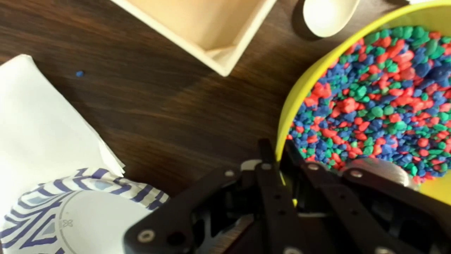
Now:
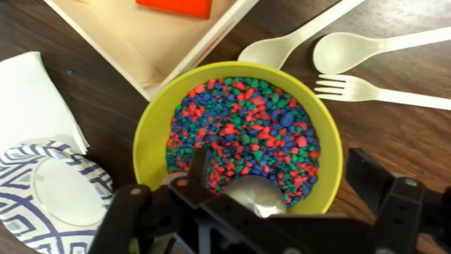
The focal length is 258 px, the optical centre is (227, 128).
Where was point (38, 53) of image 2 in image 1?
[29, 56]
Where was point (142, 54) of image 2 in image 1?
[176, 25]
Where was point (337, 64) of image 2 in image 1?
out of view
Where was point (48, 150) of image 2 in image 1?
[82, 181]
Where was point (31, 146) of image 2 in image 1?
[55, 182]
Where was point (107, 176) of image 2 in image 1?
[165, 196]
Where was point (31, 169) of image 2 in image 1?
[55, 215]
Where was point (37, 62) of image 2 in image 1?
[32, 69]
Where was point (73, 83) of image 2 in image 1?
[87, 88]
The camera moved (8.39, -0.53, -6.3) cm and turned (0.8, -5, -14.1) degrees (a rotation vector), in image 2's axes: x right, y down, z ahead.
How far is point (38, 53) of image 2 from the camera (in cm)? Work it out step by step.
Same point in image 1: (29, 56)
Lens distortion: small
Corrected for the turn = (29, 56) rotated by (-0.8, 5, 14.1) degrees = (84, 23)
Disparity in x = 84 - 38 = 46 px
Pixels from centre = 84 - 227 = -143 px
Depth = (focal length * move right - pixels from centre * move ahead) / disparity = (258 * 8.39 - (-143) * (-6.3)) / 46 = (2164.62 - 900.9) / 46 = 1263.72 / 46 = 27.5 cm
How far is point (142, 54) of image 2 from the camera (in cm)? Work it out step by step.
Same point in image 1: (176, 25)
Lens distortion: small
Corrected for the turn = (176, 25) rotated by (-0.8, 5, 14.1) degrees = (225, 24)
Disparity in x = 225 - 142 = 83 px
Pixels from centre = 225 - 227 = -2 px
Depth = (focal length * move right - pixels from centre * move ahead) / disparity = (258 * 8.39 - (-2) * (-6.3)) / 83 = (2164.62 - 12.6) / 83 = 2152.02 / 83 = 25.9 cm
